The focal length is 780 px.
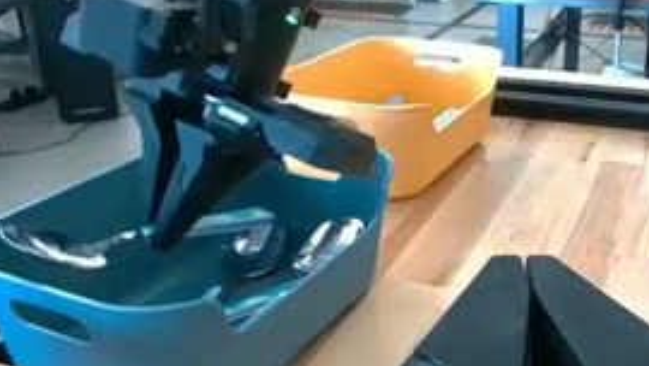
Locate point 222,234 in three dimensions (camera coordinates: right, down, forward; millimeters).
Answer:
(-62, 33, 515)

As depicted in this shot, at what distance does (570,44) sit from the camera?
8.991 ft

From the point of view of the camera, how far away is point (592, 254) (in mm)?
495

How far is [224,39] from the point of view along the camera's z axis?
1.244 ft

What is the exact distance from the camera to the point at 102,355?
1.098 feet

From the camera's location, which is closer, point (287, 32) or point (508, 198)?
point (287, 32)

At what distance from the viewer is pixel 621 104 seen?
2.374ft

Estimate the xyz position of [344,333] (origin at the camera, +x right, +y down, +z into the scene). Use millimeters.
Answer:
(13, 82, 435)

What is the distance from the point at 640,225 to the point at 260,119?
0.982 ft

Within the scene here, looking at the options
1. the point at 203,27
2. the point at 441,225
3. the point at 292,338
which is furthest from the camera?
the point at 441,225

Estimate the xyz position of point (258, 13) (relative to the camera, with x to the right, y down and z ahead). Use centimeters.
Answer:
(-3.0, -8.0, 37.7)

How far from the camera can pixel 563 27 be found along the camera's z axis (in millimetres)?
2723

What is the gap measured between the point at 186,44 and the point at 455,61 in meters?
0.40

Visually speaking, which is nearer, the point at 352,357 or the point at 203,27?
the point at 203,27

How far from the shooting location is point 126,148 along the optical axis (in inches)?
130.23

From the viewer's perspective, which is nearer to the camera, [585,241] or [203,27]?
[203,27]

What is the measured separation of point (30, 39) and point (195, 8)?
11.917ft

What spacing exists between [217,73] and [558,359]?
32.8 centimetres

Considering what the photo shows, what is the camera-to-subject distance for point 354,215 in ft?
1.56

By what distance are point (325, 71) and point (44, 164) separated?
267.0cm

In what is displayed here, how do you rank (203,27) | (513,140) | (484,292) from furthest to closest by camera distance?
1. (513,140)
2. (203,27)
3. (484,292)

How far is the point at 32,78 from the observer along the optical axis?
394.3 cm
